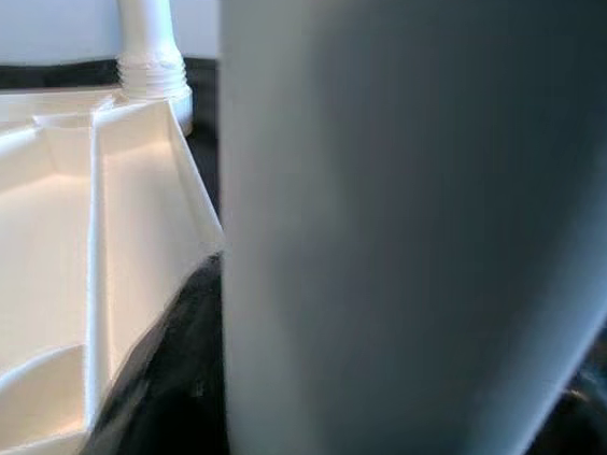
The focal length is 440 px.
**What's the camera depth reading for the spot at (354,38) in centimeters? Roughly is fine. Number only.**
4

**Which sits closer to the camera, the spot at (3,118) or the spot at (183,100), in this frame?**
spot at (3,118)

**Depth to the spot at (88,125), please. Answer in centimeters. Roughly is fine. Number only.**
26

